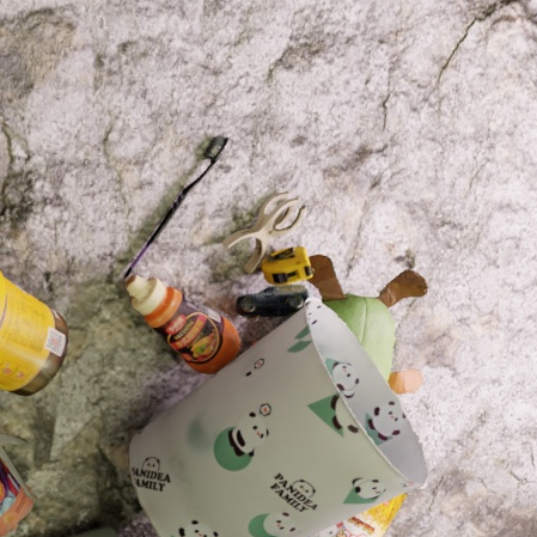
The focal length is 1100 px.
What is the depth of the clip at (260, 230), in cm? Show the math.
Edge pixels: (245, 264), (304, 208)
Actual size ≈ 9.1 cm
Size in pixels = √((304 - 245)² + (264 - 208)²) = 81 px
Distance from the camera = focal length × actual size / size in pixels = 1100 × 9.1 / 81 = 123.6 cm
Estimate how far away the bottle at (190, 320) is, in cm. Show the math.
Edge pixels: (132, 275), (223, 366)
Actual size ≈ 14.2 cm
Size in pixels = √((223 - 132)² + (366 - 275)²) = 129 px
Distance from the camera = focal length × actual size / size in pixels = 1100 × 14.2 / 129 = 121.1 cm
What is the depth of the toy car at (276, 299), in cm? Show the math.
Edge pixels: (235, 305), (307, 299)
Actual size ≈ 8.2 cm
Size in pixels = √((307 - 235)² + (305 - 299)²) = 72 px
Distance from the camera = focal length × actual size / size in pixels = 1100 × 8.2 / 72 = 125.3 cm
